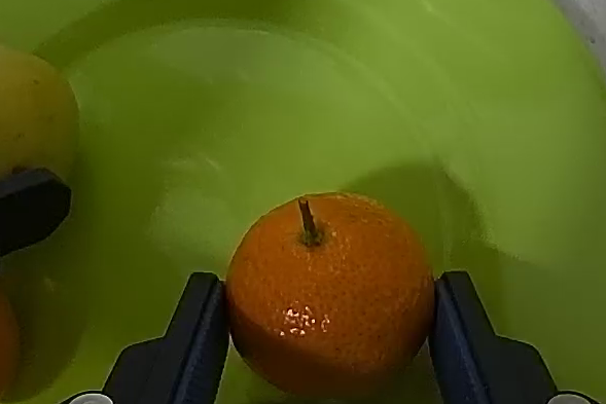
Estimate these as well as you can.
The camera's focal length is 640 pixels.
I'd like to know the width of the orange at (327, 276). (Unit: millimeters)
37 millimetres
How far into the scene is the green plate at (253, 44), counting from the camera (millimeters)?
171 millimetres
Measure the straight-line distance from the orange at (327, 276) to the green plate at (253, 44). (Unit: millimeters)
84 millimetres
